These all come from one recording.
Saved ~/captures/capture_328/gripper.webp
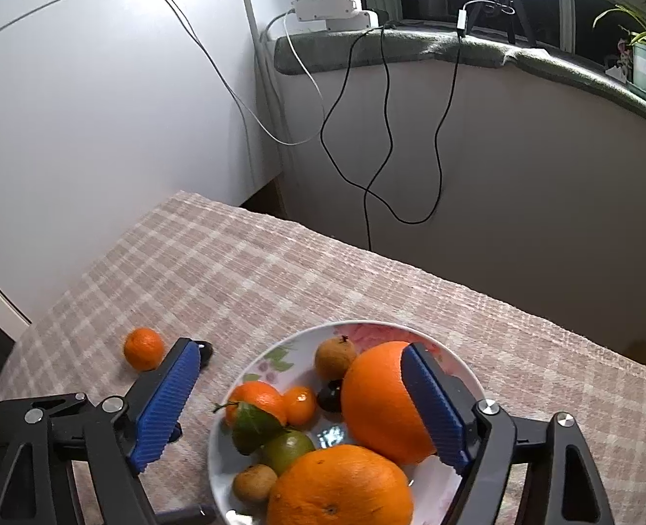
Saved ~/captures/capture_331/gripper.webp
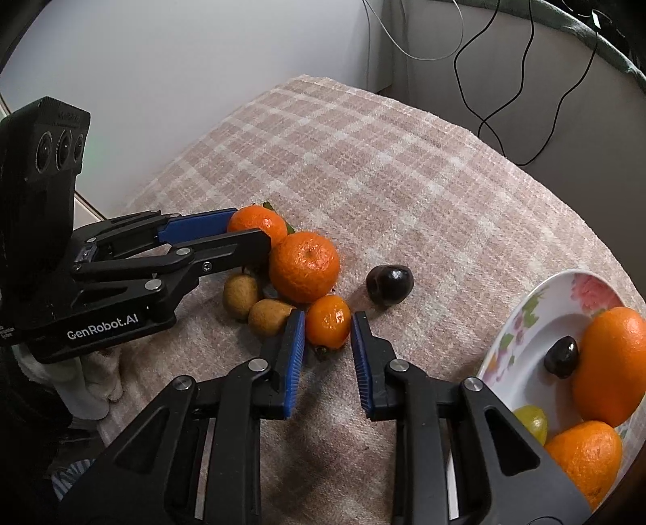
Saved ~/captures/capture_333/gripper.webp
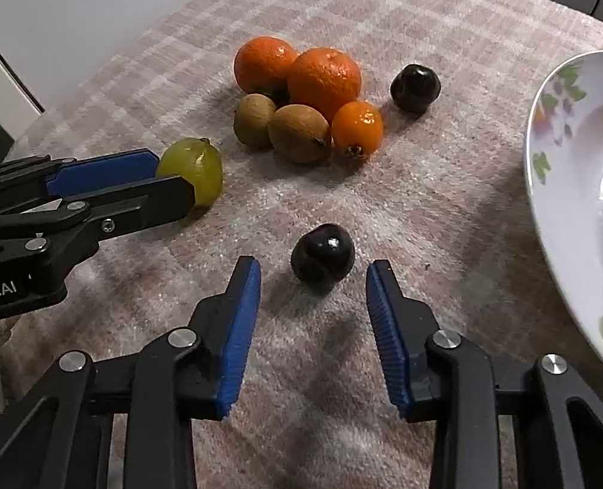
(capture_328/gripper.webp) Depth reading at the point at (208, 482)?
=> 0.163 m.
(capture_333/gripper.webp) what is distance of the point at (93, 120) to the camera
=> 0.236 m.
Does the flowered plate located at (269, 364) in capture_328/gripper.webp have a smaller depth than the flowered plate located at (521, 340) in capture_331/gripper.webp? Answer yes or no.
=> No.
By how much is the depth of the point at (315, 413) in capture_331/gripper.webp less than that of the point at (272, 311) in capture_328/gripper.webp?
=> 0.156 m.
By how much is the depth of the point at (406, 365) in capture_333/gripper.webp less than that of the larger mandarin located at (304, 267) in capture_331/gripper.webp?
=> 0.048 m.
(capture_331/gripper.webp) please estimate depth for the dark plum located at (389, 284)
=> 0.122 m.
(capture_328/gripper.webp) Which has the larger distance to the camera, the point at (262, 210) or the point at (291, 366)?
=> The point at (262, 210).
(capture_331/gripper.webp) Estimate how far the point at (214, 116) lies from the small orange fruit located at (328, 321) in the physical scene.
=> 0.303 m.
